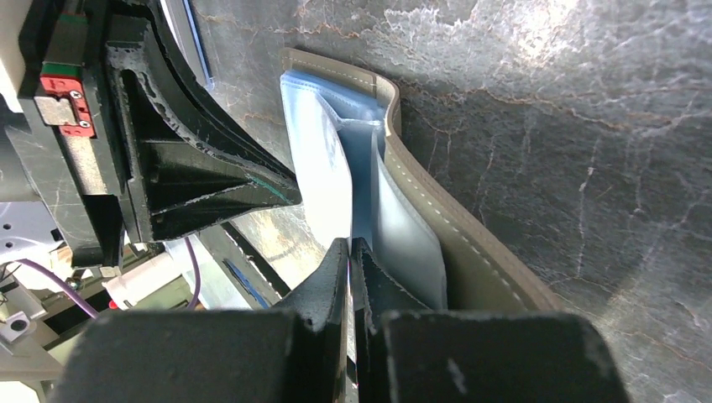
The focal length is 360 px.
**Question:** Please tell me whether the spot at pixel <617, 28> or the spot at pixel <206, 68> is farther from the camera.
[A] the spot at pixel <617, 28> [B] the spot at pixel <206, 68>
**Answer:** [B]

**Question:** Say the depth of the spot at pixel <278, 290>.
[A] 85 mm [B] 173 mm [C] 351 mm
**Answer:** [C]

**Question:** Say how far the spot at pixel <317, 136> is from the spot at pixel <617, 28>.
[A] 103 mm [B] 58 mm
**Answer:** [A]

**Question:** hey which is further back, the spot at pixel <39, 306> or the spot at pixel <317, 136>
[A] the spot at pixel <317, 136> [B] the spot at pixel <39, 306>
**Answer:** [B]

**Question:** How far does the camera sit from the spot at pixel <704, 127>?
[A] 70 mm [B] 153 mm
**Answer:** [A]

